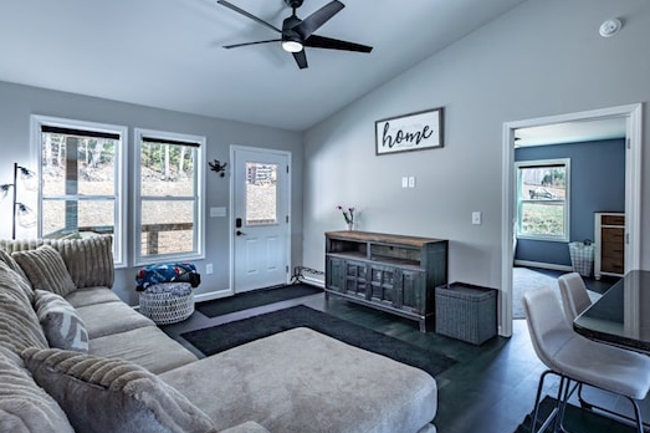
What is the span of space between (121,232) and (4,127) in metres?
1.42

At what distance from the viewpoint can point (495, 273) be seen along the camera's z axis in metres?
3.56

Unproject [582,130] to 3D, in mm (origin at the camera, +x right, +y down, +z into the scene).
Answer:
(3927, -1321, 5409)

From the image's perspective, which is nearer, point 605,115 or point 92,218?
point 605,115

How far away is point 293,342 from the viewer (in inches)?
79.8

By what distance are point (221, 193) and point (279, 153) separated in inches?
43.3

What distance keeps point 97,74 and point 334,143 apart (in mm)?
2924

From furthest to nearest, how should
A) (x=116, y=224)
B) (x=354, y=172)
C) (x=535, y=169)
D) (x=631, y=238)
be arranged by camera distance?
(x=535, y=169) → (x=354, y=172) → (x=116, y=224) → (x=631, y=238)

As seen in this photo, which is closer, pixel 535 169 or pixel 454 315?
pixel 454 315

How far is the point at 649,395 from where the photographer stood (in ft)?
8.01

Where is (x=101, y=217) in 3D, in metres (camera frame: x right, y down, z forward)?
(-2.47, 0.00, 4.05)

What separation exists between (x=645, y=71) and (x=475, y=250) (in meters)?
2.00

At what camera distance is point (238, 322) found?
3896mm

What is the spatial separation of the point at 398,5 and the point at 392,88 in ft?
4.38

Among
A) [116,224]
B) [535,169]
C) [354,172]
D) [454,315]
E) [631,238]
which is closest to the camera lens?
[631,238]

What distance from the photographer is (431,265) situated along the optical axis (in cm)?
374

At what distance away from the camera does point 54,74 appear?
3.39m

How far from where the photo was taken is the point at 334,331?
3642 mm

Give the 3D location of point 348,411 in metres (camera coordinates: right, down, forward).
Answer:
(0.09, 0.73, 1.38)

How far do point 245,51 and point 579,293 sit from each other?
3390mm

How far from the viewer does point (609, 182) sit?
6.18m

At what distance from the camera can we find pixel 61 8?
8.61 feet

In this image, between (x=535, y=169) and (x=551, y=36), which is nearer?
(x=551, y=36)
